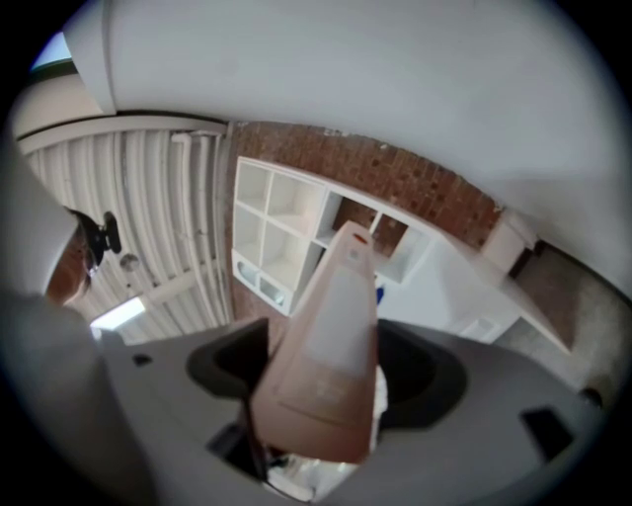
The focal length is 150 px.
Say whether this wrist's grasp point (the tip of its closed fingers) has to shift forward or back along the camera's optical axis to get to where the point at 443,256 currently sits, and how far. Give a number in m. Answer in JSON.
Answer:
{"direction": "forward", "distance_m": 0.279}

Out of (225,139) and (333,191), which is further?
(225,139)

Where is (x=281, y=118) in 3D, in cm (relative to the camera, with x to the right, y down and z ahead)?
(-24.1, -84.0, 75.3)

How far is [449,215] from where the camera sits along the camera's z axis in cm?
64.7

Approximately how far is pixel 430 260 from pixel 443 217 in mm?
398

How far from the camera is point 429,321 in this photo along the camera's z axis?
12.27 inches

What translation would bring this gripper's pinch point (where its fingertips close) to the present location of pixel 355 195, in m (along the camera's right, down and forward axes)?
(0.153, -0.270, 0.461)

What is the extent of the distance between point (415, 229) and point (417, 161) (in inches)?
14.43

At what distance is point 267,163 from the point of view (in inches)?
27.32

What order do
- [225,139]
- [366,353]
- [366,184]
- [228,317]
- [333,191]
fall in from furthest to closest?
[228,317], [225,139], [366,184], [333,191], [366,353]

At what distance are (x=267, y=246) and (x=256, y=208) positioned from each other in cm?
26.5

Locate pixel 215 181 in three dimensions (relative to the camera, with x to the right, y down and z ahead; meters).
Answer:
(-1.029, -0.674, 1.222)

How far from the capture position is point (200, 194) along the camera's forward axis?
1121mm

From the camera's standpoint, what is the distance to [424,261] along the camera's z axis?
1.709ft

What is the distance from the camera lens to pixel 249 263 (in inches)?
41.32

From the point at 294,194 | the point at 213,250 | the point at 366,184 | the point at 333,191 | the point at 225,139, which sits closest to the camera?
the point at 333,191

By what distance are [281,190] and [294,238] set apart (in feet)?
1.24

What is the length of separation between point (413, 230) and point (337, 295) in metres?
0.78

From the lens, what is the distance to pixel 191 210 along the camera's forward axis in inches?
43.60

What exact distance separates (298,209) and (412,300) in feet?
2.72

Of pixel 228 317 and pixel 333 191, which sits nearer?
pixel 333 191

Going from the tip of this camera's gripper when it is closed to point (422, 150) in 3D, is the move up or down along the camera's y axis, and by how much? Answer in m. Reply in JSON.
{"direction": "up", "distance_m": 0.510}

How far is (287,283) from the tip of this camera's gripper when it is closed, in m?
0.93

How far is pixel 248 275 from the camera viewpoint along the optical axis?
1166 mm

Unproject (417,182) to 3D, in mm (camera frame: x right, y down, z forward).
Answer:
(522, -359, 673)

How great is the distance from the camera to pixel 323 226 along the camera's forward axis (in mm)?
766
